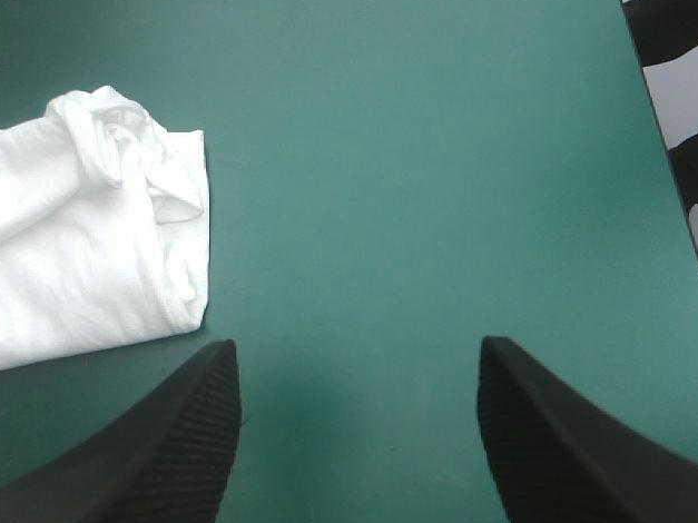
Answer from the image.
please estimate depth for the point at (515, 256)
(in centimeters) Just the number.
37
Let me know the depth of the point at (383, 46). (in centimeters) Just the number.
39
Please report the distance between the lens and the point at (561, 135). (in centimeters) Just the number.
39
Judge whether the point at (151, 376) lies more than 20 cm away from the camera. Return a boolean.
True
